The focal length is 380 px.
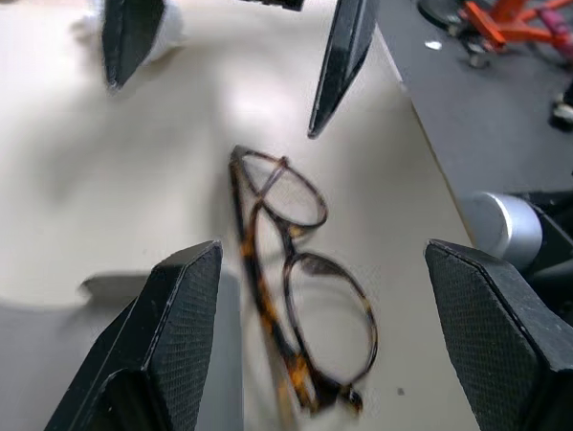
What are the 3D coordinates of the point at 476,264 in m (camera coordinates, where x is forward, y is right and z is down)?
(0.078, 0.040, 0.010)

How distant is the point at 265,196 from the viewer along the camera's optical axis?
0.20 m

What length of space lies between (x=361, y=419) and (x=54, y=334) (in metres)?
0.12

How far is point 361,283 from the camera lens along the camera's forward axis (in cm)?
17.3

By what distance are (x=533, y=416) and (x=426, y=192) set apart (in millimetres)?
160

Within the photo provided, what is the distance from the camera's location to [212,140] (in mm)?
217

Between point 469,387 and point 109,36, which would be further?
point 109,36

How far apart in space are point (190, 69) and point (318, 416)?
22.2 centimetres

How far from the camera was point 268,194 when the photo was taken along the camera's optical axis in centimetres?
19.7

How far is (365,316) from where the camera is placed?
0.16m

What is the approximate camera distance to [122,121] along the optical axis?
222 mm

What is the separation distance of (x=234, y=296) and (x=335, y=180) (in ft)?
0.28

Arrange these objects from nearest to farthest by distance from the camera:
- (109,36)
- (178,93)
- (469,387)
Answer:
(469,387)
(109,36)
(178,93)

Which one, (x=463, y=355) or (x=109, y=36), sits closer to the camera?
(x=463, y=355)

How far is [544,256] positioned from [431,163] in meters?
0.20

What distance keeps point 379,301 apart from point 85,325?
0.408ft

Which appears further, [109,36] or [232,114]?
[232,114]

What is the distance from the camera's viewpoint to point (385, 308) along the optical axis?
167 millimetres

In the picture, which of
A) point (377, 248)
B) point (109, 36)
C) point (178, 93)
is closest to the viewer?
point (109, 36)

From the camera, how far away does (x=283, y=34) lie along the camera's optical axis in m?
0.29

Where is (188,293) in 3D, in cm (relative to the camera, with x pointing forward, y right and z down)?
(7.8, -2.0, 1.6)

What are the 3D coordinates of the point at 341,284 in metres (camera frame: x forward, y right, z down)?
(0.172, 0.025, 0.032)

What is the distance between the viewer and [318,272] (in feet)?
0.57
